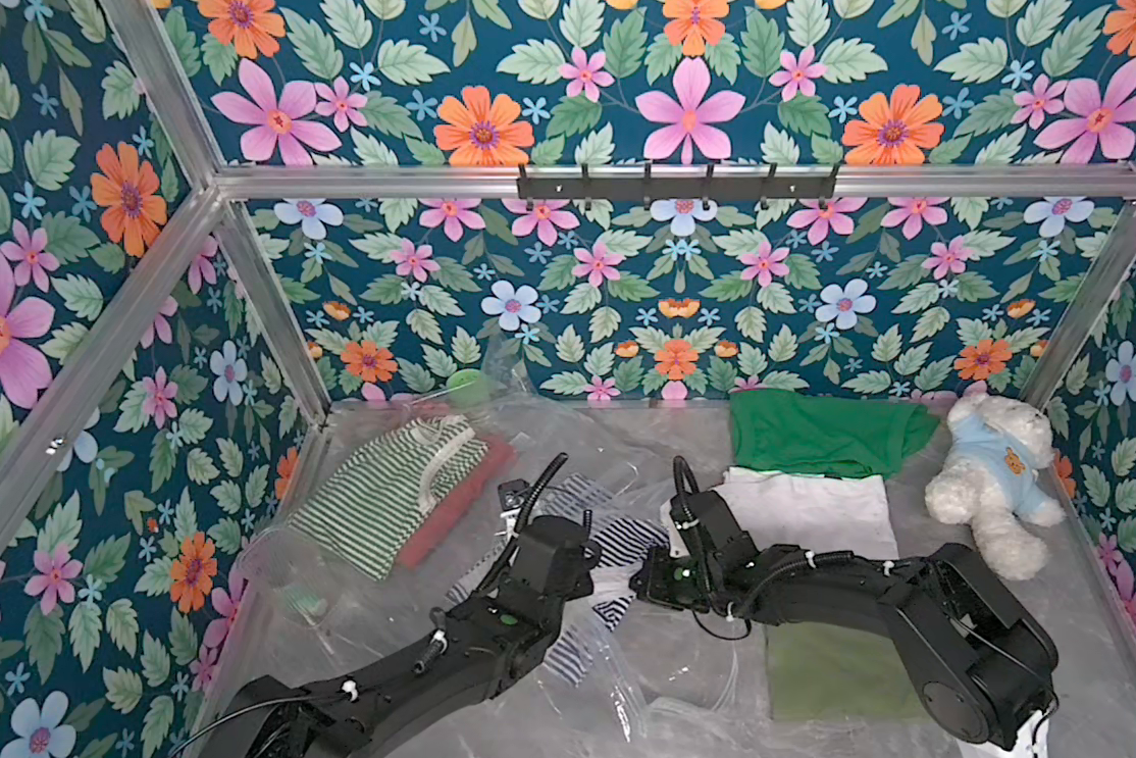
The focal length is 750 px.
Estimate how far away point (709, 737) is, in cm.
88.7
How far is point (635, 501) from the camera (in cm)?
101.4
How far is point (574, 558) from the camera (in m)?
0.708
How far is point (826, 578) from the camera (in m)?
0.668
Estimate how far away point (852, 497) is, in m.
1.090
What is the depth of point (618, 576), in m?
0.993
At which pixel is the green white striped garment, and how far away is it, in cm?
(365, 510), 103.9 cm
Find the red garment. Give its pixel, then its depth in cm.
(466, 488), 106.2 cm
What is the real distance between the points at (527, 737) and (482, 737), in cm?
5.4
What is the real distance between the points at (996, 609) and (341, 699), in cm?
47.8
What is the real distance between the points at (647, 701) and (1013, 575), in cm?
52.8
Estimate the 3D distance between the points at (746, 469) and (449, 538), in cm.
44.6
